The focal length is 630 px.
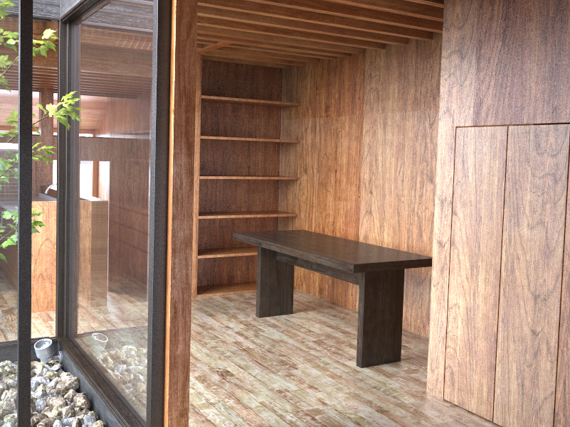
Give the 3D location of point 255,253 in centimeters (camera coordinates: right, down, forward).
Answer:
(-29, 40, 630)

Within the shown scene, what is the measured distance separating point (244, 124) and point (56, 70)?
1900 mm

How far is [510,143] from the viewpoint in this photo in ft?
10.5

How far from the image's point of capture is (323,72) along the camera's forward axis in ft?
19.9

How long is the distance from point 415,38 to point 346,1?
4.09 ft

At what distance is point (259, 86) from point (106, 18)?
3092mm

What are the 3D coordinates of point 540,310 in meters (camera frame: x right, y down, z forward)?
(1.24, 0.47, 3.09)

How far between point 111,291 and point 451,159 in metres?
2.07

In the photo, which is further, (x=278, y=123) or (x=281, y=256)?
(x=278, y=123)

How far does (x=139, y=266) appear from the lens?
3141 mm

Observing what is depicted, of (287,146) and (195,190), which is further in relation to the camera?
(287,146)

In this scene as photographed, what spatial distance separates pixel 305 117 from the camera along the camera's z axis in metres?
6.35

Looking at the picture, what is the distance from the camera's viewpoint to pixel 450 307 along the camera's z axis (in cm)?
360

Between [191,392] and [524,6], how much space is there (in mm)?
2731

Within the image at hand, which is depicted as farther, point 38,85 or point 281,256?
point 38,85

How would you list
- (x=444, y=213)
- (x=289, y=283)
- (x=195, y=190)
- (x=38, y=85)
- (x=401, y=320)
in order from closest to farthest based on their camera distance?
1. (x=444, y=213)
2. (x=401, y=320)
3. (x=289, y=283)
4. (x=195, y=190)
5. (x=38, y=85)

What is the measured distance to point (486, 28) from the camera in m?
3.32

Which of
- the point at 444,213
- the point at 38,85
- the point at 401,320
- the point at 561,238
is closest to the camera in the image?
the point at 561,238

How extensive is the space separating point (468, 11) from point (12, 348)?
2806 millimetres

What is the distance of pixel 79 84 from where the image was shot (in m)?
4.19

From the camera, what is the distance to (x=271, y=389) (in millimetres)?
3726

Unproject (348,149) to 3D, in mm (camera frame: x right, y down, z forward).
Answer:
(578, -585, 5758)

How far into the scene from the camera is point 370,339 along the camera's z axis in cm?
418
